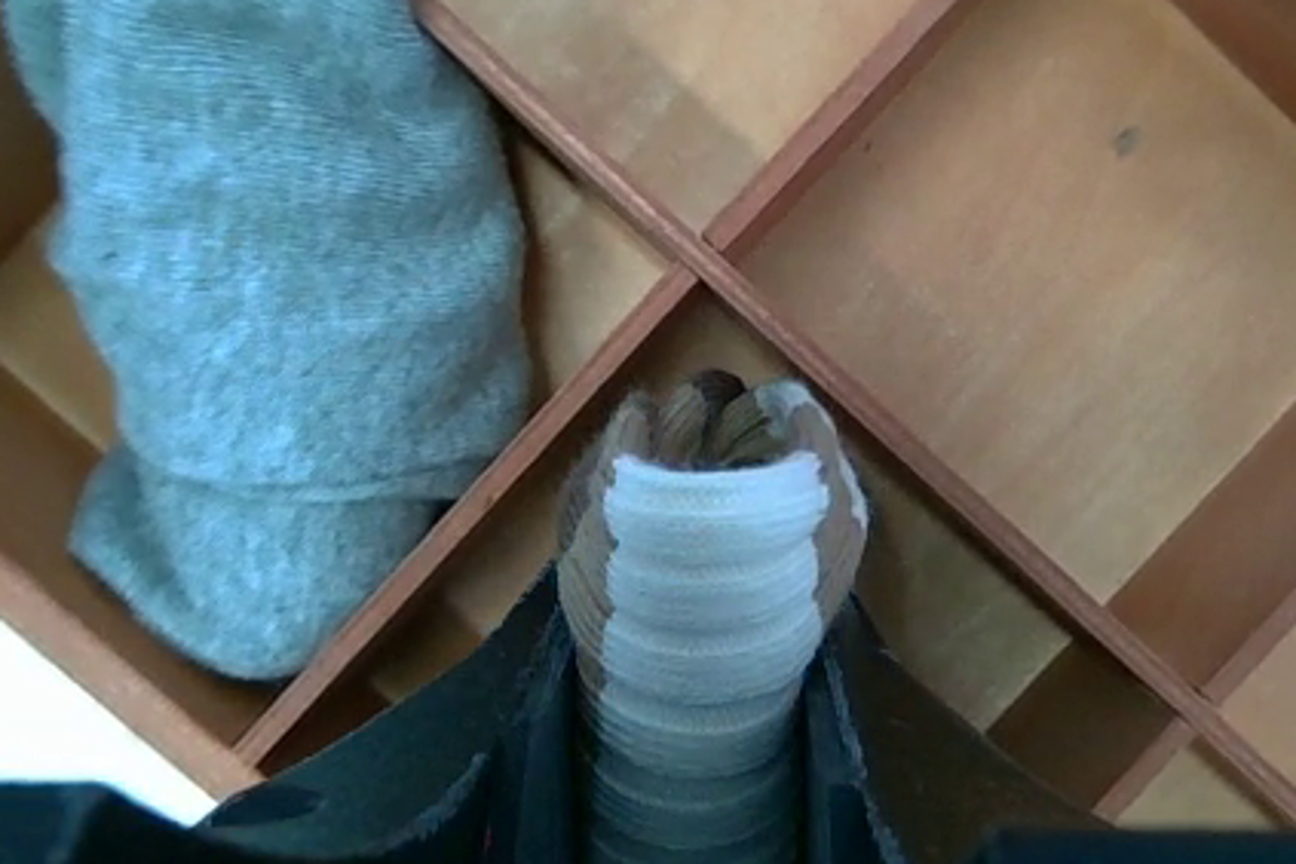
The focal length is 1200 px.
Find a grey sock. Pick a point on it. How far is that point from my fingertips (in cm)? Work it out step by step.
Where the fingertips would meet: at (710, 589), depth ≈ 14.9 cm
Grey sock: at (289, 237), depth ≈ 13.9 cm
Ahead = object depth - fingertip depth = 13.9 - 14.9 = -1.0 cm
Right of the fingertips ≈ -4.9 cm
Down from the fingertips ≈ -4.2 cm
Straight-line distance = √(ahead² + right² + down²) = √((-1.0)² + (-4.9)² + (-4.2)²) = 6.5 cm
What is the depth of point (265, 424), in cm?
14.2
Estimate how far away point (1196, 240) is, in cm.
19.0
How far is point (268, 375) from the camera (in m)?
0.14
